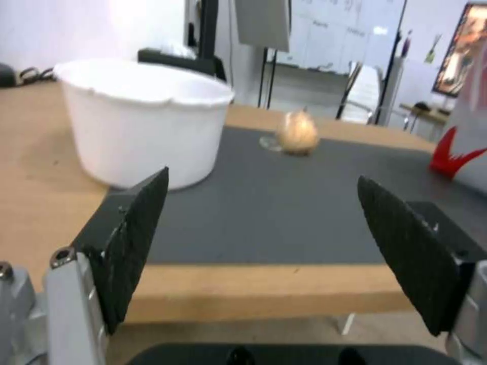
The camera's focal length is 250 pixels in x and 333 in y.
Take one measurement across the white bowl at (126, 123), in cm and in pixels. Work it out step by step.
Actual size ~ 17.6 cm
Opposite edges: (70, 116), (220, 136)
Apparent size = sqrt((220 - 70)**2 + (136 - 116)**2) = 151 px
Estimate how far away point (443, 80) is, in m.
1.348
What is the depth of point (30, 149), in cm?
34.8
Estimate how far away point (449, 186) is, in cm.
51.6
